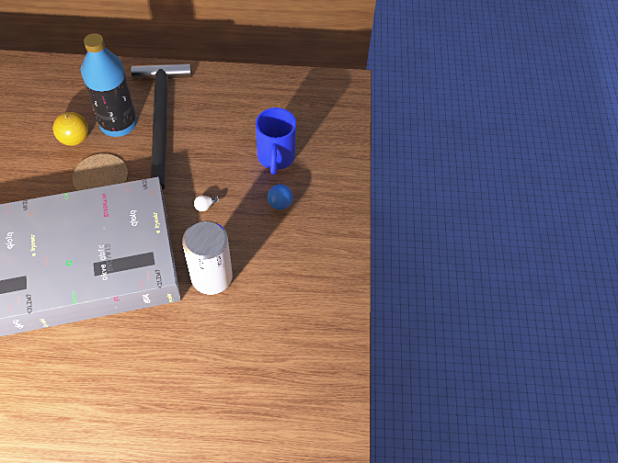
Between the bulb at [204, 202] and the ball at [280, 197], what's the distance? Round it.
roughly 13 cm
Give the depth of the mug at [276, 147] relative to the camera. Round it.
roughly 118 cm
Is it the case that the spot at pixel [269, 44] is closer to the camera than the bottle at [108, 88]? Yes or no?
no
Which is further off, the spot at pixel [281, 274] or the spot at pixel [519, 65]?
the spot at pixel [519, 65]
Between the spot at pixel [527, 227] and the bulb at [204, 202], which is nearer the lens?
the bulb at [204, 202]
